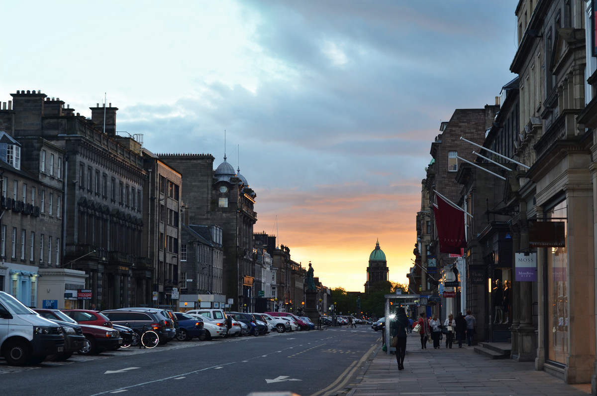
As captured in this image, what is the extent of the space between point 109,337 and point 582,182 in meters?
17.7

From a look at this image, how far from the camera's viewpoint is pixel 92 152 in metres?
64.7

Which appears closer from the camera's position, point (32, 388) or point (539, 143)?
point (32, 388)

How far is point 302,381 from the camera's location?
21000 millimetres

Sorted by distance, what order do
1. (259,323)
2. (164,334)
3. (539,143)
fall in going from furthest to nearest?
(259,323) > (164,334) > (539,143)

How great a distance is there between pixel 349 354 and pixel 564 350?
16.7 m

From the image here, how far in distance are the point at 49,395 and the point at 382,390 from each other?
7.21 meters

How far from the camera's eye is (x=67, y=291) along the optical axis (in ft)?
173

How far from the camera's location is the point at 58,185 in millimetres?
59281

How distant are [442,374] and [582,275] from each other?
6.34 m

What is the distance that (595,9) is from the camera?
52.3 ft

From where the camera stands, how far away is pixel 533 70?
29.1m

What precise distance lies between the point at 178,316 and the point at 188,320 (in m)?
1.43

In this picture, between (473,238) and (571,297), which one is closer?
(571,297)

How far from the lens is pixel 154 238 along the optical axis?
79.6 m

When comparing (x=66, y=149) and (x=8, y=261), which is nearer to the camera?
(x=8, y=261)

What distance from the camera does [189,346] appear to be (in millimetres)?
37156

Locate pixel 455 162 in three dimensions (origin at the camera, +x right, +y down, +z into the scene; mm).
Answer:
(14088, -3205, 74062)

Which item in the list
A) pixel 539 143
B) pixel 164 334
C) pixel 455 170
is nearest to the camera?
pixel 539 143

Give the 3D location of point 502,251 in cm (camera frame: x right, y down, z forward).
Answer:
(901, 235, 3653)

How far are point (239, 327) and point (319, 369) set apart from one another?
29843 mm

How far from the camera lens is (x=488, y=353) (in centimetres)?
3072

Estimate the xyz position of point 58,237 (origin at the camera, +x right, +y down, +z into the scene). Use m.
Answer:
(-17.12, 2.80, 59.03)
